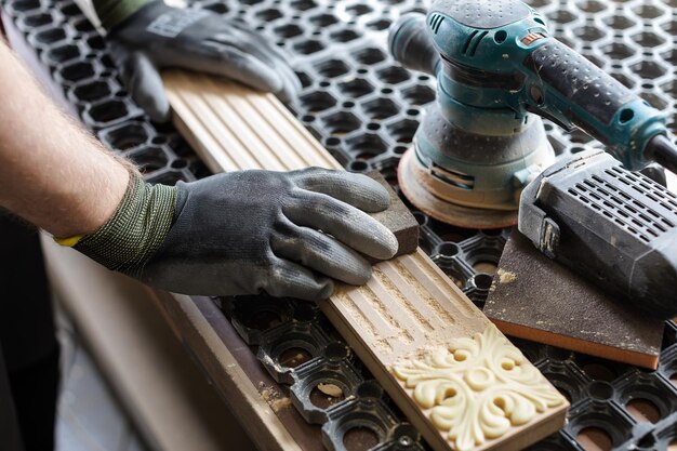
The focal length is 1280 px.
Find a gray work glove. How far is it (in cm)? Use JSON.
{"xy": [248, 233], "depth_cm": 86.6}
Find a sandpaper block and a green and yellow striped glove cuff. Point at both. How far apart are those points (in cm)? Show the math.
Sandpaper block: pixel (567, 309), depth ≈ 84.1 cm
Green and yellow striped glove cuff: pixel (132, 228), depth ≈ 87.0 cm
Difference in the image plane ≈ 29.6 cm
Depth difference = 87.0 − 84.1 = 2.9 cm
Total distance = √(difference in the image plane² + depth difference²) = √(29.6² + 2.9²) = 29.7 cm
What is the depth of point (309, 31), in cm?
116.2
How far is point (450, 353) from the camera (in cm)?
82.1
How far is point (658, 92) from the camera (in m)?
1.034
